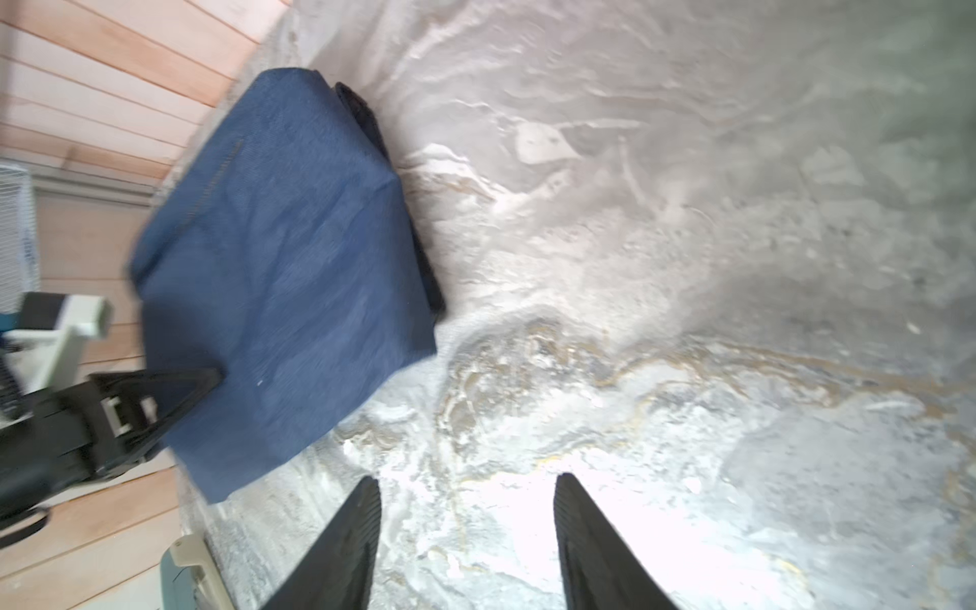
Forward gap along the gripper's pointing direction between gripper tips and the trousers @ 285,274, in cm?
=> 16.7 centimeters
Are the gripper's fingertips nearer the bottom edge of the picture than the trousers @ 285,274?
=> yes
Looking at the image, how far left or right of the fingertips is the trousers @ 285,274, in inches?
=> left 5.3 inches
